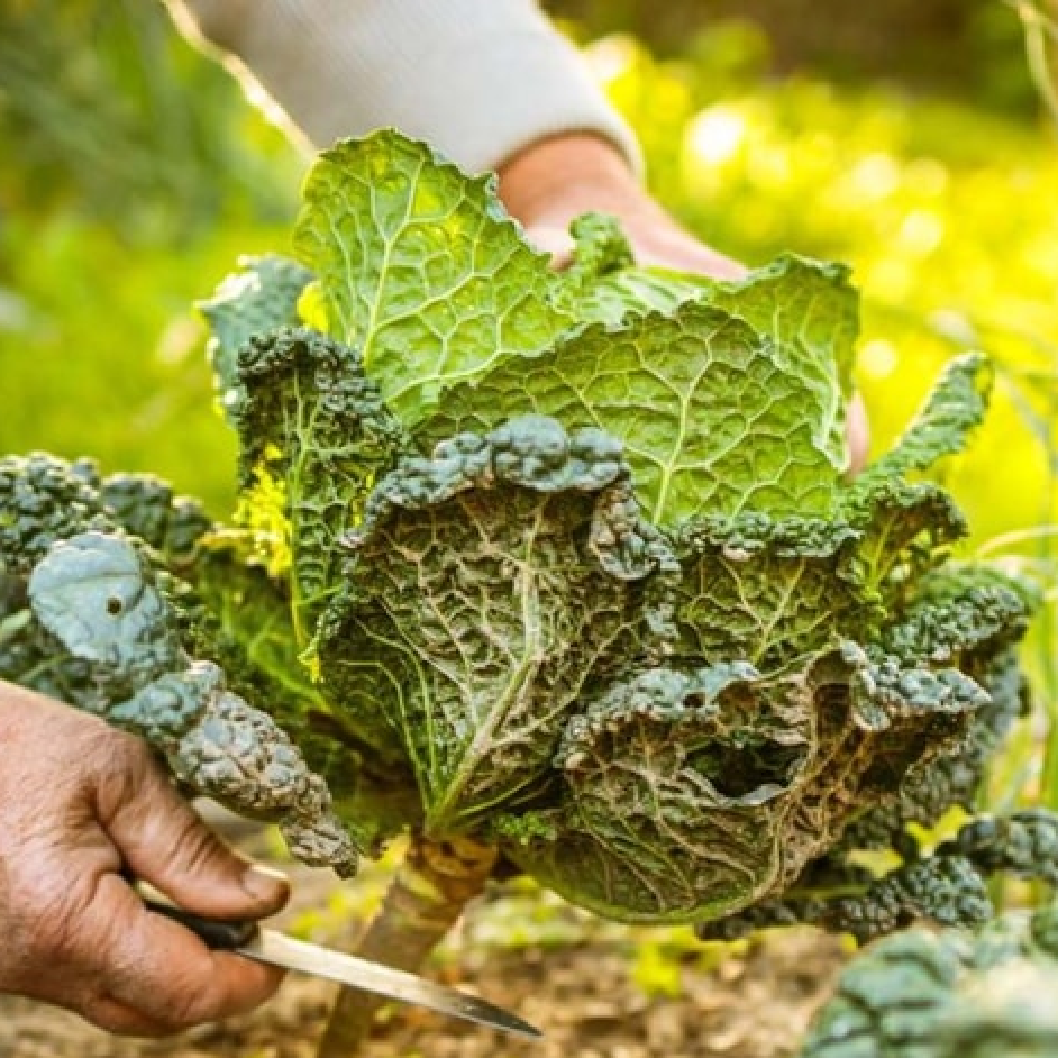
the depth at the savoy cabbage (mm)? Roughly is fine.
700 millimetres.
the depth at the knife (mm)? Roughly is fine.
771 millimetres.
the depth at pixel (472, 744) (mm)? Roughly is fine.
723 millimetres.
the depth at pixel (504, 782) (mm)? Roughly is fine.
740 millimetres.
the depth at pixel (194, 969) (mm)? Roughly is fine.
752 millimetres.
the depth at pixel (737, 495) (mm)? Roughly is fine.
727 millimetres.
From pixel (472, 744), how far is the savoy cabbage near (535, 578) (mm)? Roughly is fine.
56 millimetres.
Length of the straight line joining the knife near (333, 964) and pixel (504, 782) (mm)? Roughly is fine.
84 millimetres.
